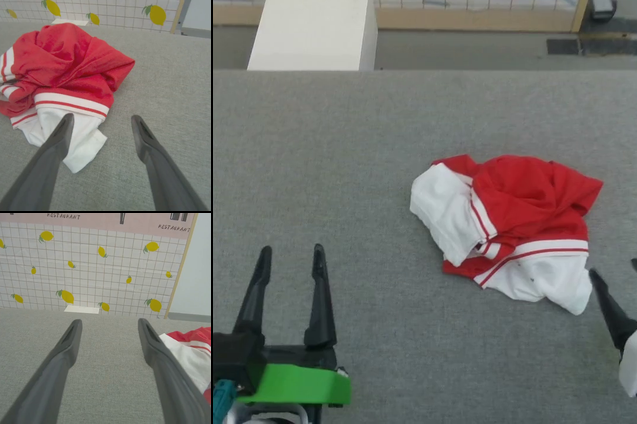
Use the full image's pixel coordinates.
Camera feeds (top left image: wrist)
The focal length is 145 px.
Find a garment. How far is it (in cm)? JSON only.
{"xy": [68, 64], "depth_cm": 15.2}
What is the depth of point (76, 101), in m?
0.158
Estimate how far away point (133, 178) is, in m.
0.148
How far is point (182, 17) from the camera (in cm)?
78.9
